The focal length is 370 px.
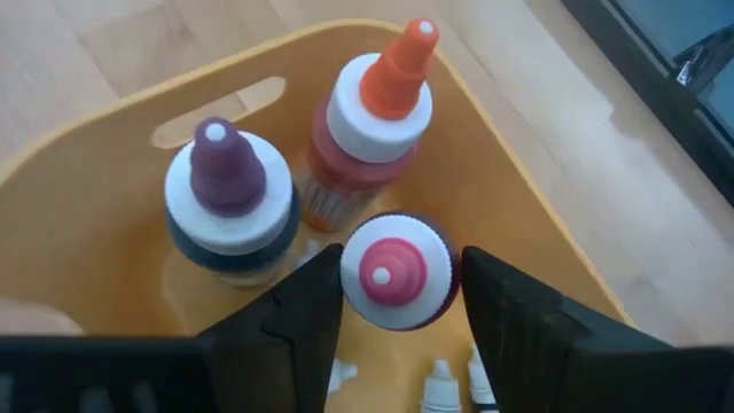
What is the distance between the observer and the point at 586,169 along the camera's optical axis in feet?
0.777

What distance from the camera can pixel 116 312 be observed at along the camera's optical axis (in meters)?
0.130

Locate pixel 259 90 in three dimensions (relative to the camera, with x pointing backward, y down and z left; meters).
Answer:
(-0.196, -0.061, 0.056)

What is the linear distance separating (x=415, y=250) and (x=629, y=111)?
259 mm

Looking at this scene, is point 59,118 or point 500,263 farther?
point 59,118

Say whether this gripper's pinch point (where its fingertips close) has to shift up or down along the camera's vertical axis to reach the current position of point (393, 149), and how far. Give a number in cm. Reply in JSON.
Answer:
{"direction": "up", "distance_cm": 3.4}

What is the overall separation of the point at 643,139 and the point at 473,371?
0.209 meters

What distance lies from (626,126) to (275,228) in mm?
269

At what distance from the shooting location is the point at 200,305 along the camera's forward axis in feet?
0.526

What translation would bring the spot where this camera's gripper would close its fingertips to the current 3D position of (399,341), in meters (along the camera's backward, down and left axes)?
(-0.068, 0.046, -0.005)

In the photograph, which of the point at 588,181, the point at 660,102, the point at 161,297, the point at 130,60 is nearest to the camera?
the point at 161,297

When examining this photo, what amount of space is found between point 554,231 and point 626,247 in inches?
5.84

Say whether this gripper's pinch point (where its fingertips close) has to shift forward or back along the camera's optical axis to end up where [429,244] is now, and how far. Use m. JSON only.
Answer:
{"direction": "back", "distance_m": 0.022}

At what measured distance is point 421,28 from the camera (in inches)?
3.00

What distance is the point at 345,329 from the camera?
173 mm

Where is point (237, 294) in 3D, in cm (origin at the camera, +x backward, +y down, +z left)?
(-16.5, 3.9, 5.7)

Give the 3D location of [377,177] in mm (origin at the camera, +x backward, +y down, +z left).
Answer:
(-111, -9, -3)

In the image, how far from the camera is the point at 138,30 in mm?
188

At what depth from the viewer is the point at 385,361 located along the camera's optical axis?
0.568ft

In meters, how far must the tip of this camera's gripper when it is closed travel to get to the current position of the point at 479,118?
0.057

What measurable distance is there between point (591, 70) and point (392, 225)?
252mm

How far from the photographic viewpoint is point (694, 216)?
249 mm

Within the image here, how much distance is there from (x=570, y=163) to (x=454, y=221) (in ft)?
0.409

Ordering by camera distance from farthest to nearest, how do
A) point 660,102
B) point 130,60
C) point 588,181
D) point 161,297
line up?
point 660,102 → point 588,181 → point 130,60 → point 161,297

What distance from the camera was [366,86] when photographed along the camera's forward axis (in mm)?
95

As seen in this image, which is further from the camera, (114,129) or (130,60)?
(130,60)

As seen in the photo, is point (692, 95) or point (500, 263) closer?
point (500, 263)
